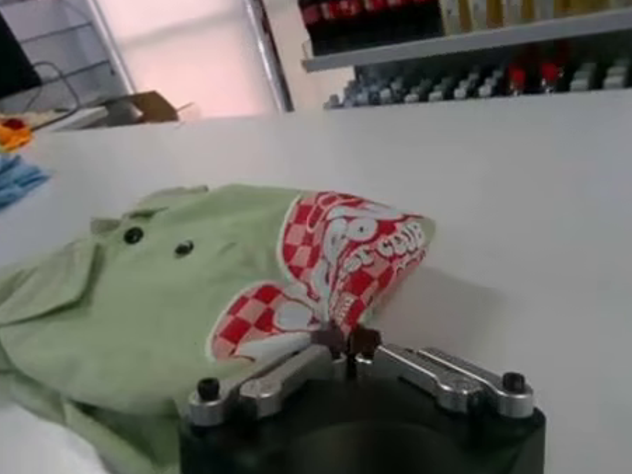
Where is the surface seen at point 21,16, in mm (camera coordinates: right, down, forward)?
(-1694, -1270, 2726)

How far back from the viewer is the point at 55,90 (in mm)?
2844

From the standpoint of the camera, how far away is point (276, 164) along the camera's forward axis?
50.7 cm

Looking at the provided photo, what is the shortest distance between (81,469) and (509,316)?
22.2 cm

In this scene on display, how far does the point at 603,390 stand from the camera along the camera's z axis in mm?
179

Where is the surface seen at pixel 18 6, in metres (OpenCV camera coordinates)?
(-1.698, -1.317, 2.708)

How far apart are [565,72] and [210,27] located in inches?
72.72

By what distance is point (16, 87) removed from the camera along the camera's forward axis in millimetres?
1440

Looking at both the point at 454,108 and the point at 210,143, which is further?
the point at 210,143

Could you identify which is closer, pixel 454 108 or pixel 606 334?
pixel 606 334

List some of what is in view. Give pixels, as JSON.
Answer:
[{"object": "shirt", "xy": [161, 296]}]

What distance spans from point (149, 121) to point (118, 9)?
65.0 cm

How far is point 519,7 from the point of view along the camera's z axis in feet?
3.408

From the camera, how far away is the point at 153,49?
2.731 m

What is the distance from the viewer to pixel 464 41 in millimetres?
1117

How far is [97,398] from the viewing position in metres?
0.230

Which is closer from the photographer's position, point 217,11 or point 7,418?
point 7,418

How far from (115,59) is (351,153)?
297.1 centimetres
